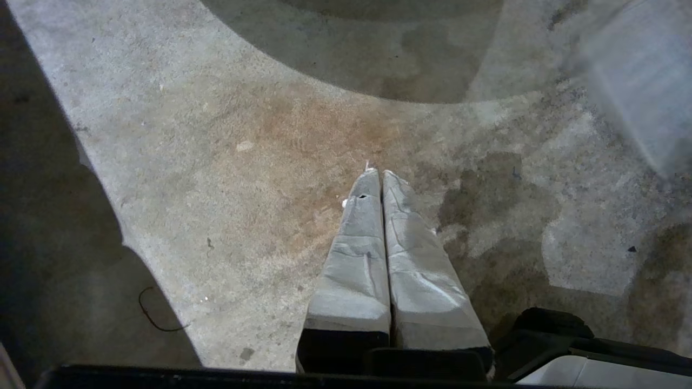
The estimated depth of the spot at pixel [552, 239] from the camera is 600 mm.
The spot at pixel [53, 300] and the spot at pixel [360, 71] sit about 626 mm from each other.
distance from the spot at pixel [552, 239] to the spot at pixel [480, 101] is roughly 267 mm
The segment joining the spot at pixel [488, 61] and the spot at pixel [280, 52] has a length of 361 mm.
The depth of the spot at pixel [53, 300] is 565 mm.
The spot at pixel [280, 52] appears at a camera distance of 598 mm.
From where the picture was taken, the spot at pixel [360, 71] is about 602 mm away.
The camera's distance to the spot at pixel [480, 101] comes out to 607 mm.
